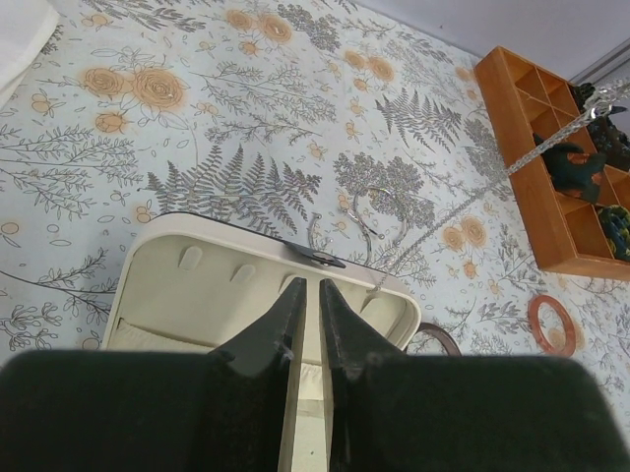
the surface at (x=392, y=350) vs the surface at (x=562, y=37) closest ... the surface at (x=392, y=350)
greater camera distance (the surface at (x=249, y=24), the surface at (x=531, y=18)) ... the surface at (x=531, y=18)
the surface at (x=62, y=120) camera distance ... 0.279 m
the surface at (x=543, y=88) range from camera ... 0.596 m
the surface at (x=589, y=285) range from camera ... 0.528 m
point-to-point distance the surface at (x=249, y=24)–the surface at (x=62, y=120) ... 0.228 m
